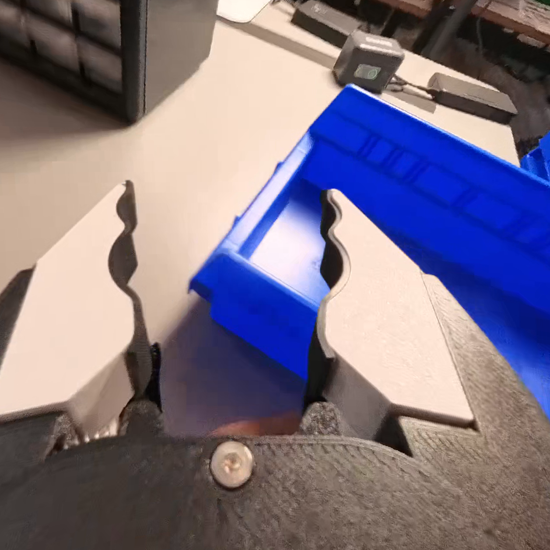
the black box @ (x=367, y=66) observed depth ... 18.1 in
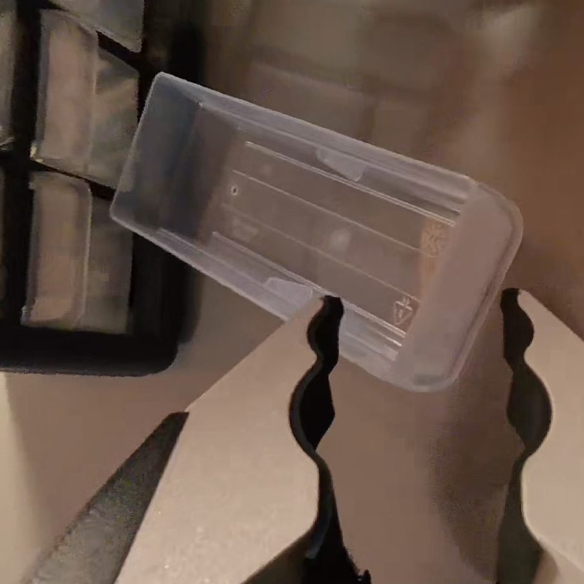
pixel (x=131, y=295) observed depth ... 9.5 in
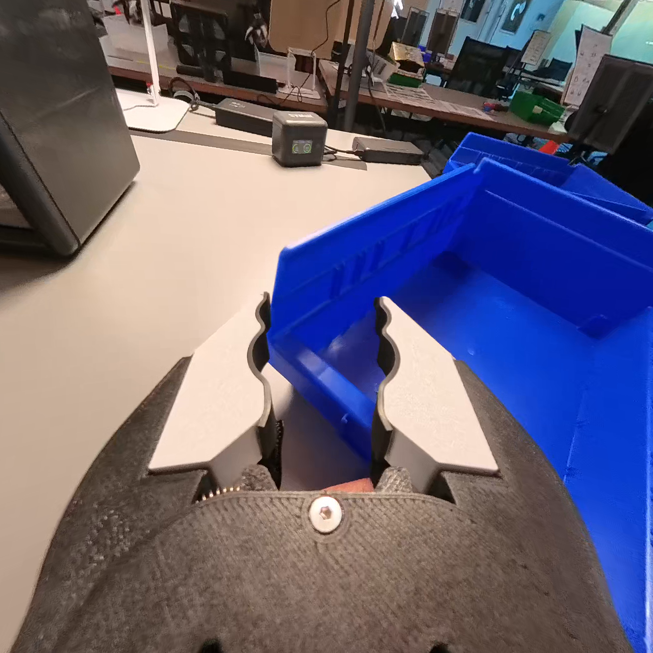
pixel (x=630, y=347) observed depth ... 9.2 in
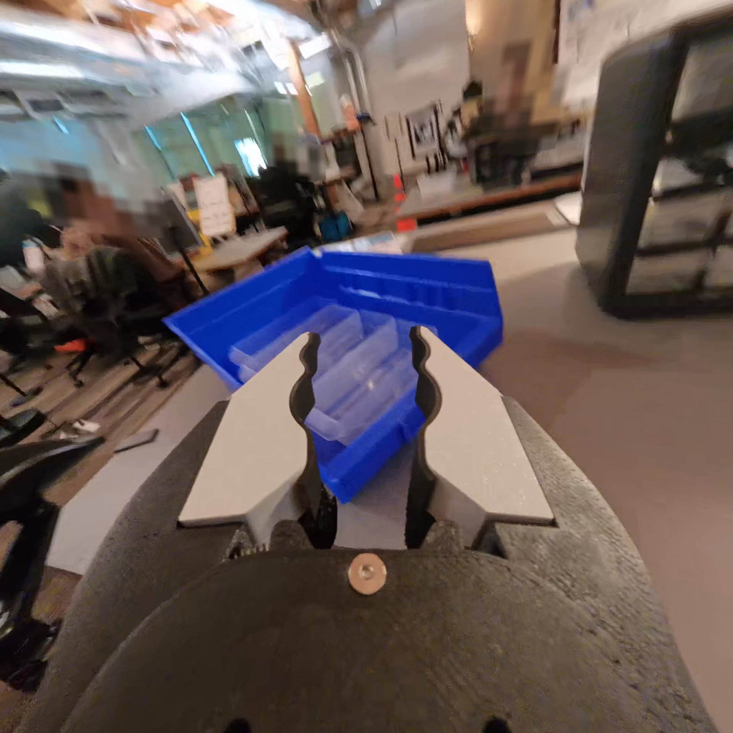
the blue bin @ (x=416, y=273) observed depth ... 12.6 in
